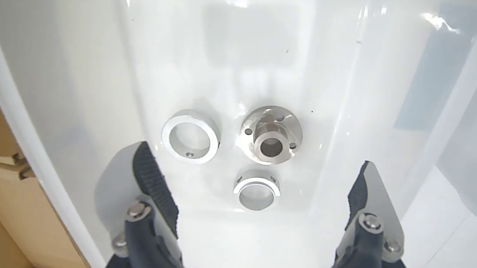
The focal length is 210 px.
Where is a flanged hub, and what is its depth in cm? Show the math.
Location: (289, 134)
Endpoints: (239, 129), (302, 141)
Size in pixels = sqrt((302 - 239)^2 + (141 - 129)^2) = 64 px
Real size: about 5.7 cm
Depth = focal length * real size / size in pixels = 210 * 5.7 / 64 = 18.7 cm
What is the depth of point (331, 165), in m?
0.209
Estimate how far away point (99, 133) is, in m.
0.197
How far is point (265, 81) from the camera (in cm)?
17.0
